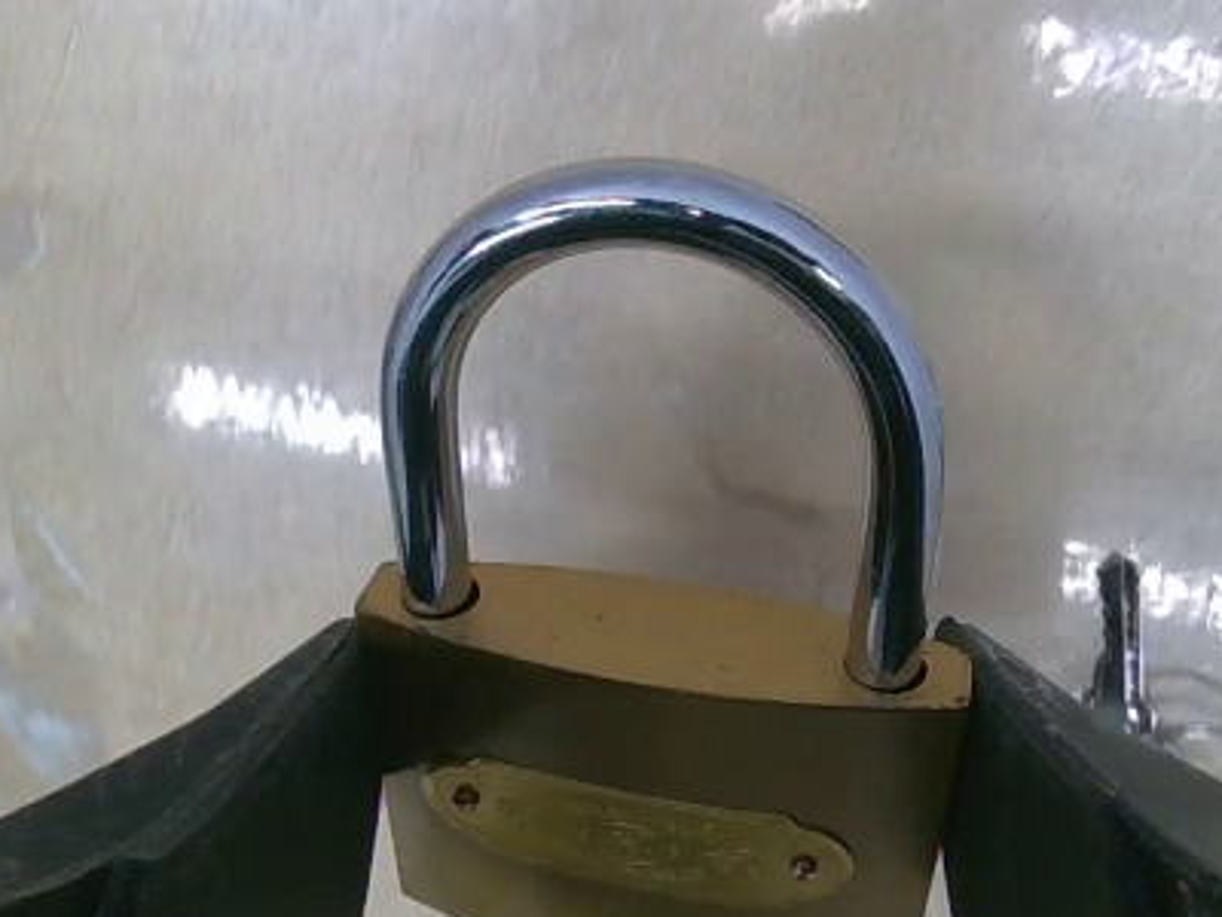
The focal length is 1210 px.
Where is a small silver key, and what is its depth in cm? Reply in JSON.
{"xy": [1125, 649], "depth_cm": 17.8}
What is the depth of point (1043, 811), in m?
0.100
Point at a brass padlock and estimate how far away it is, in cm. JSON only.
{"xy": [658, 811], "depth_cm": 12.9}
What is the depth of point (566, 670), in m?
0.123
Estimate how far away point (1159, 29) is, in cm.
15.1
